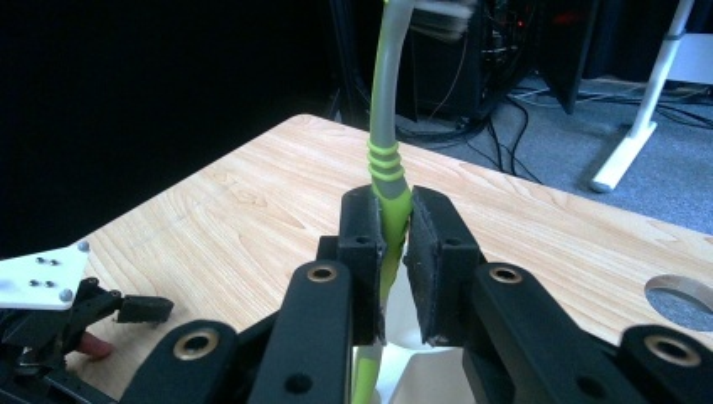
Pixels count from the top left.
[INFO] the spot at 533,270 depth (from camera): 31.7 cm
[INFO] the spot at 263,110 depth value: 124.2 cm
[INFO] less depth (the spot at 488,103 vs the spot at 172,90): the spot at 172,90
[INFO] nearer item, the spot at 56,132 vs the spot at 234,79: the spot at 56,132
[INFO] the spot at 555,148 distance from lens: 138.5 cm
